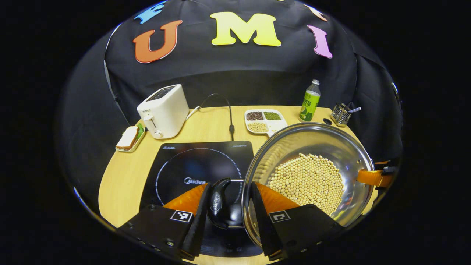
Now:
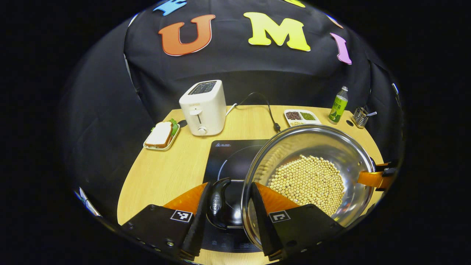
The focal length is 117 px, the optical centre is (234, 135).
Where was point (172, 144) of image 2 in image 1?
[136, 146]
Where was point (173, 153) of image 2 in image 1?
[137, 155]
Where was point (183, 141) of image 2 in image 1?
[147, 143]
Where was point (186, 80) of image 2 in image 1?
[155, 85]
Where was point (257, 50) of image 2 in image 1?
[221, 50]
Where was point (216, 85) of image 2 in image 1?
[172, 90]
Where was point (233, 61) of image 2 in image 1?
[196, 64]
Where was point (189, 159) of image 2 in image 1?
[146, 160]
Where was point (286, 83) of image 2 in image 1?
[252, 82]
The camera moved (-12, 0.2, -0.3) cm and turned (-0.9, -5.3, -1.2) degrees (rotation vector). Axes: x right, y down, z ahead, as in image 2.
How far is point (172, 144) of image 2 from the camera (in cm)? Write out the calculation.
In image 1: (136, 146)
Lens distortion: too large to triangulate
Depth ≈ 35.6 cm
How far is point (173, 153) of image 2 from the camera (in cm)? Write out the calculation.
In image 1: (137, 155)
Lens distortion: too large to triangulate
Depth ≈ 32.9 cm
